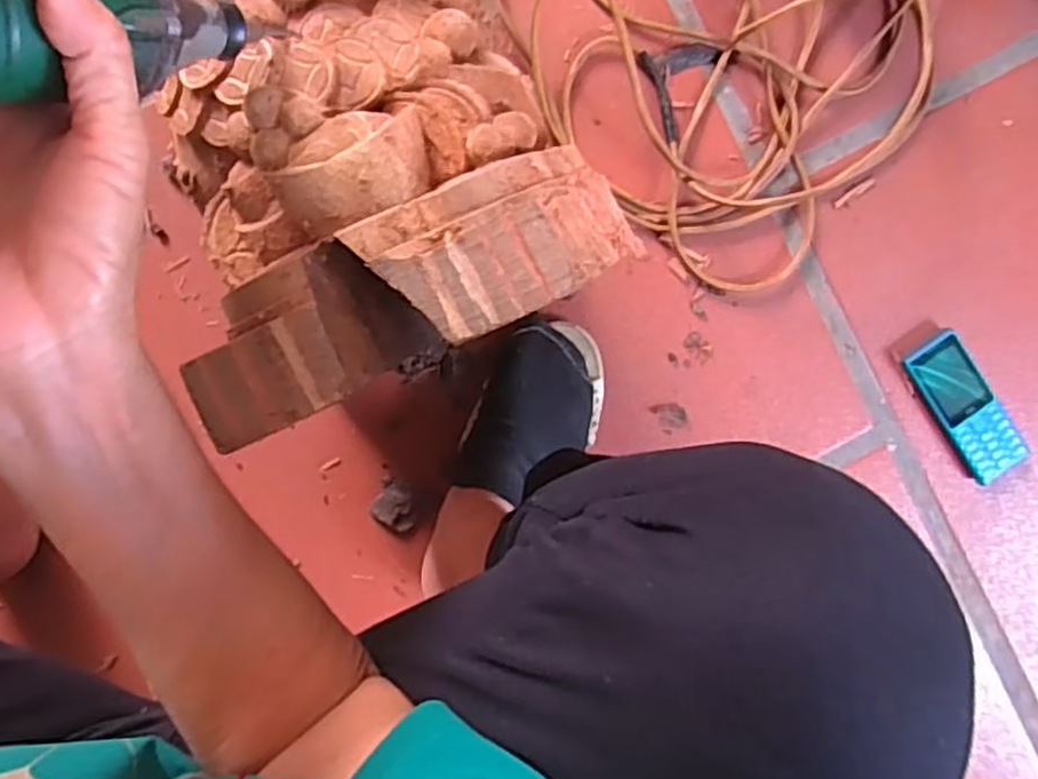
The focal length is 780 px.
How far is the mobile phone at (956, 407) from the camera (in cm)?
64.8
